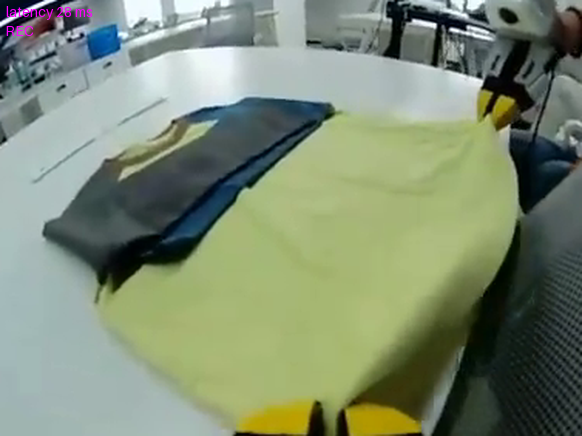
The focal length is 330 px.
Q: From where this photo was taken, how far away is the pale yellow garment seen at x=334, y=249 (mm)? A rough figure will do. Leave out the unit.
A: 200
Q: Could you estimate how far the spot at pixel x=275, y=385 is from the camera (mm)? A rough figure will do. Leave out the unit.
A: 134
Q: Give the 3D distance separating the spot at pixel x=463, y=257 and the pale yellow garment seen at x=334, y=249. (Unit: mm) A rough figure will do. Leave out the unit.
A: 79
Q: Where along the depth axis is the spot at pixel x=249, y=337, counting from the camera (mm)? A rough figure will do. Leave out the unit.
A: 162
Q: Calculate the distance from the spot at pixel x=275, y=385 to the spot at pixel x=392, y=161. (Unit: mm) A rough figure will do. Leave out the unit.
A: 216
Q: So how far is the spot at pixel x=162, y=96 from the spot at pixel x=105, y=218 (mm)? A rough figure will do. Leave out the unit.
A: 428
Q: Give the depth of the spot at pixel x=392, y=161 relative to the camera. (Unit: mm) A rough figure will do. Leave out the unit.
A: 278
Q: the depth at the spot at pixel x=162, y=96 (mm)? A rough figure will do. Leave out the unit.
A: 589
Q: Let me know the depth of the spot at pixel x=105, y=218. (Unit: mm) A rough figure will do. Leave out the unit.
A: 251
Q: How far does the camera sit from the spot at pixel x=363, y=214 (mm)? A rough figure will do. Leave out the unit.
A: 223
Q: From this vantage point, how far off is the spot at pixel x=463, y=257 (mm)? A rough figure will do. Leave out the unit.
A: 159
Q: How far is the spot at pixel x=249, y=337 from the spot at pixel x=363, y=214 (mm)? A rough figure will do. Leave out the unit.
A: 116
